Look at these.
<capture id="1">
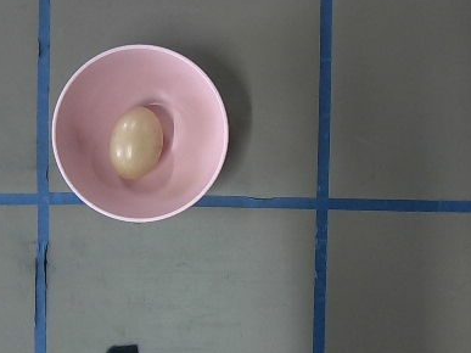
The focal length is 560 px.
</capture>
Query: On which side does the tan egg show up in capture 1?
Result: left
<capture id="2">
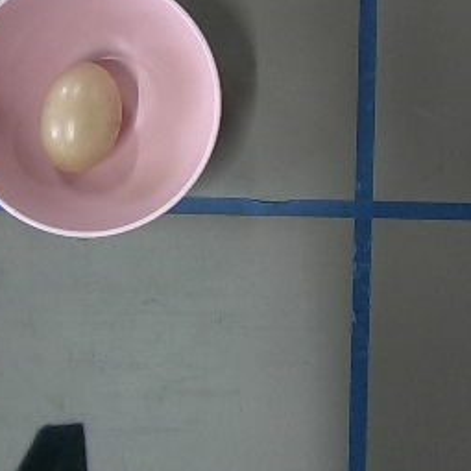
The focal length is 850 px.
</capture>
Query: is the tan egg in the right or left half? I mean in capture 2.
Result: left
